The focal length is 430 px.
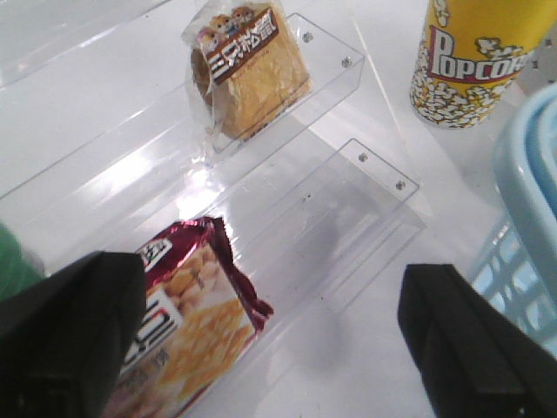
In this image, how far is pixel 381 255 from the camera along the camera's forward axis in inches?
14.81

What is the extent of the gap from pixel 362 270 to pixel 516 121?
19.3 centimetres

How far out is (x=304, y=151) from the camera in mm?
442

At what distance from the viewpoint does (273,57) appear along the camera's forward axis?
0.282 meters

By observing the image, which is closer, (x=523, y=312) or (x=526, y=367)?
(x=526, y=367)

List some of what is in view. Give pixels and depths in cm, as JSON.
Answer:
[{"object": "bread", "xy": [248, 75], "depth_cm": 27.2}, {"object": "maroon-edged cracker packet", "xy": [187, 332], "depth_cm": 26.4}, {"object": "yellow popcorn cup", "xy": [465, 62], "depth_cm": 37.5}]

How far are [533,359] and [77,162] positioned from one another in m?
0.447

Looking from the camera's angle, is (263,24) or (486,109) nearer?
(263,24)

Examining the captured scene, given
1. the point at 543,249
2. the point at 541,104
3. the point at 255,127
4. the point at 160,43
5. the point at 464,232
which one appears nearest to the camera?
the point at 543,249

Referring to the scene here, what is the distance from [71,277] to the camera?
89mm

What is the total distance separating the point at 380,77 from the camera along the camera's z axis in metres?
0.495

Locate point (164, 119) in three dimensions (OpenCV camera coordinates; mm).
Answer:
(-125, -76, 468)

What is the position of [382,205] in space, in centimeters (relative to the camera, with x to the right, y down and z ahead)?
(9.8, 1.5, 40.4)

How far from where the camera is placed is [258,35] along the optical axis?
267mm

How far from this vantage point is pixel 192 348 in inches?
10.77

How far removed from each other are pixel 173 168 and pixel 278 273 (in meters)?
0.155

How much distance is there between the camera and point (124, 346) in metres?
0.090

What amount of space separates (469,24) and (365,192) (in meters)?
0.165
